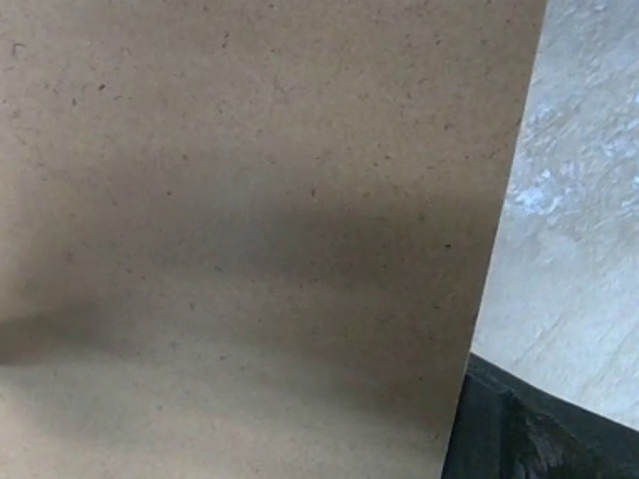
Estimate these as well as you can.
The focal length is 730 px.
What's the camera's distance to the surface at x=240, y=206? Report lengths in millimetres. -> 120
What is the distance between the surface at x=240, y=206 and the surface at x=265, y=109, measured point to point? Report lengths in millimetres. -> 17
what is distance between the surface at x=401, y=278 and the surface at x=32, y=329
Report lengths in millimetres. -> 73
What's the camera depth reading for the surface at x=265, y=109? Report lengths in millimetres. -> 113
